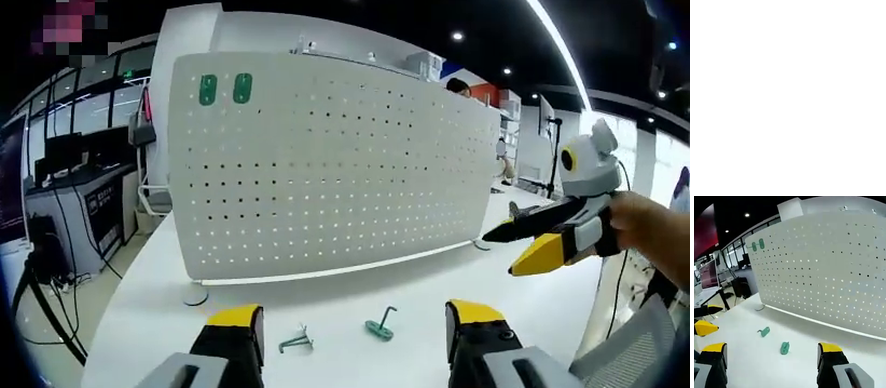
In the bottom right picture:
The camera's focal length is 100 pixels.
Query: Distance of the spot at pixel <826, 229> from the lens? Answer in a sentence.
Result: The camera depth at the spot at pixel <826, 229> is 8.1 in.
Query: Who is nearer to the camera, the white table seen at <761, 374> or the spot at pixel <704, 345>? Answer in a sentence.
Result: Of the white table seen at <761, 374> and the spot at pixel <704, 345>, the lower depth value goes to the white table seen at <761, 374>.
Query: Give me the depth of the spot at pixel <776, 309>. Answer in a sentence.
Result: The distance between the lens and the spot at pixel <776, 309> is 18.8 in.
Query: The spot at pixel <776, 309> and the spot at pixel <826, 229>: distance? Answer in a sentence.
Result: The Euclidean distance from the spot at pixel <776, 309> to the spot at pixel <826, 229> measures 16.0 in.
